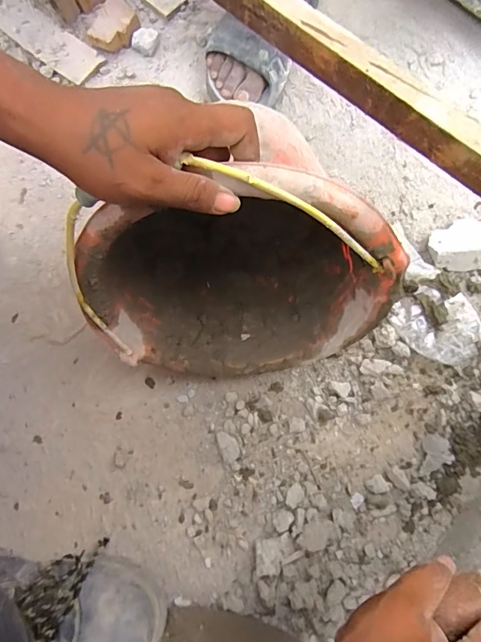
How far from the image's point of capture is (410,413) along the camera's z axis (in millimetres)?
543

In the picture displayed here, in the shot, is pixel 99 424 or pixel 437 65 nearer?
pixel 99 424

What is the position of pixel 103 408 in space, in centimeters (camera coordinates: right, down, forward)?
(-17.5, 10.9, 53.8)

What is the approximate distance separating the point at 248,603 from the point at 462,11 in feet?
2.816

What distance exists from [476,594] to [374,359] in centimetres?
28.4

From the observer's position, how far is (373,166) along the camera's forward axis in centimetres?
58.8

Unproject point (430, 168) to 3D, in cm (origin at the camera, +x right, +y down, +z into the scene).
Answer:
(26.6, -21.8, 58.8)

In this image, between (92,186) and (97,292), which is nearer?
(92,186)

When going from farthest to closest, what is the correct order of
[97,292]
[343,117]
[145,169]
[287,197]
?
1. [343,117]
2. [97,292]
3. [287,197]
4. [145,169]

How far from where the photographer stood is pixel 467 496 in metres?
0.517

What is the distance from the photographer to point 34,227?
1.879 ft

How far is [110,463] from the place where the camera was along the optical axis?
528 millimetres

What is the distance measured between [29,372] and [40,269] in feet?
0.448

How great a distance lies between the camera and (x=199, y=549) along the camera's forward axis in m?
0.515

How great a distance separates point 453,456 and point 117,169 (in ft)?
1.654

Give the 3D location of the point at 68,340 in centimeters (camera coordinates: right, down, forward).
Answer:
(-22.7, 2.3, 54.9)

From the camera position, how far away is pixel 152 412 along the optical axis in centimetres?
53.8

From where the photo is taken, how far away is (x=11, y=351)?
1.802 feet

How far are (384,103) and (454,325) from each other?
0.351 meters

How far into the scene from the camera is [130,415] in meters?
0.538

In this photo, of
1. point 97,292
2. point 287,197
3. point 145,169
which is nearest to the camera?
point 145,169

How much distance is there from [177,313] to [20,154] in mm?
345

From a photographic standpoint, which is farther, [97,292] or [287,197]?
[97,292]
